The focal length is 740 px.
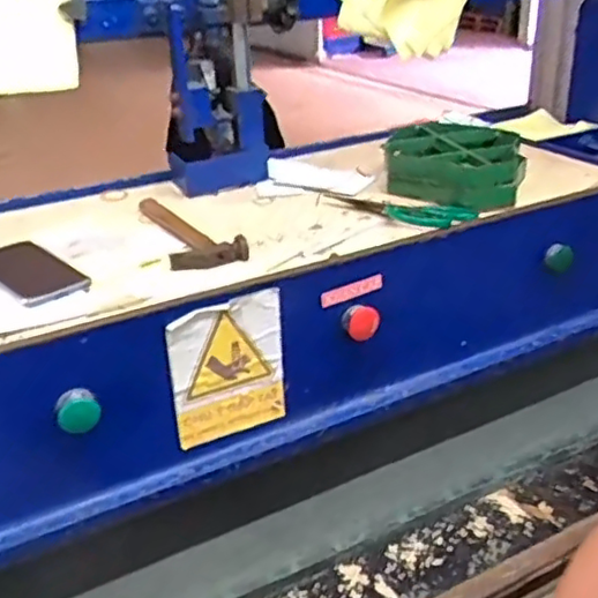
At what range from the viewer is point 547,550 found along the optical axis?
850 millimetres

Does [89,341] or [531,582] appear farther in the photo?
[531,582]

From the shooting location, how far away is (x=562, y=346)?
1049mm

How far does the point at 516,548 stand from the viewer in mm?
866

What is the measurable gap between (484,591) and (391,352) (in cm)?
29.5

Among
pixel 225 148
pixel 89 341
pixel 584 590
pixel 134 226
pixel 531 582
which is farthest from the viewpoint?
pixel 225 148

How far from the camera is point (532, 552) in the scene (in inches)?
33.55

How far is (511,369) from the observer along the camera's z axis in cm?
102.6

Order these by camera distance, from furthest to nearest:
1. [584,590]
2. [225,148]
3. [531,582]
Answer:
1. [225,148]
2. [531,582]
3. [584,590]

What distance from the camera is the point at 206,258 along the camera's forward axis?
2.778 feet

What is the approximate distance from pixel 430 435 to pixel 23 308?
0.55m

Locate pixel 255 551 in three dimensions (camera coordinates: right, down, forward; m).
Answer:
(-0.050, 0.292, 0.847)

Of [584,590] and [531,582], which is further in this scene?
[531,582]

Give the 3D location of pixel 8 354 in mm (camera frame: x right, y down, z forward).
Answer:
(-267, 52, 685)

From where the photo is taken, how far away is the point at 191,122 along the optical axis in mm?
1052

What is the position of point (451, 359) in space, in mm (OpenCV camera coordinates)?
(204, 81, 973)

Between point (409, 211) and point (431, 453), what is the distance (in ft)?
1.07

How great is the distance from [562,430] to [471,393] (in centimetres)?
14.7

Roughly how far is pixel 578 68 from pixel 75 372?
1.23 m

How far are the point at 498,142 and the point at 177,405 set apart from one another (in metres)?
0.62

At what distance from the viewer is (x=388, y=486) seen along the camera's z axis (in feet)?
3.15

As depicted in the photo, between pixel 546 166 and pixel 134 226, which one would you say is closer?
pixel 134 226

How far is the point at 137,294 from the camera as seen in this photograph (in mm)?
785
